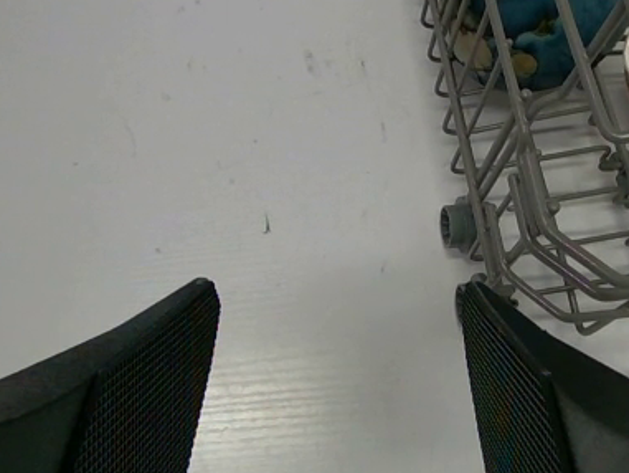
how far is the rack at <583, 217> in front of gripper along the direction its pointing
0.195 metres or so.
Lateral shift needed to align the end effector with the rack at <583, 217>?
About 0.151 metres to the right.
